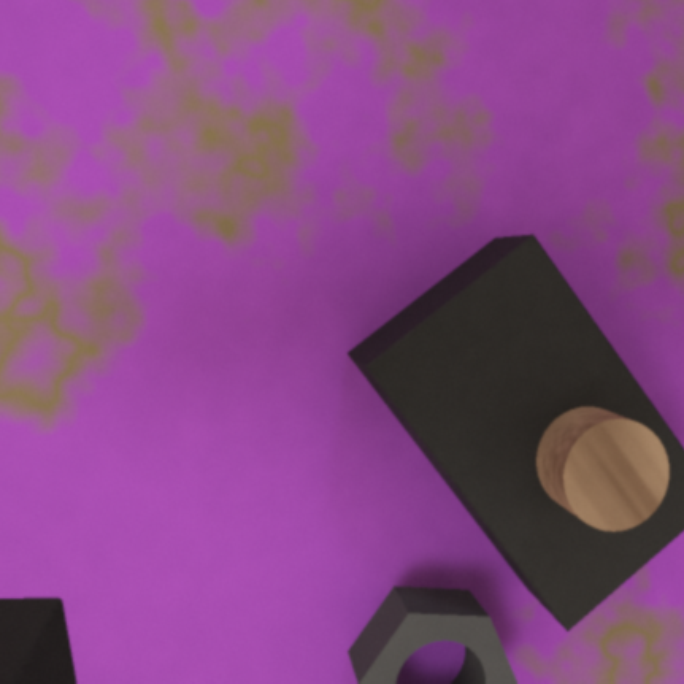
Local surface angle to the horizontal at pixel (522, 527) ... 0°
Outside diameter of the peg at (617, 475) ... 2 centimeters
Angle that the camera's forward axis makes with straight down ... 9°
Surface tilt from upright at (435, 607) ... 1°
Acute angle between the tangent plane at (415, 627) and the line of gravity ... 90°
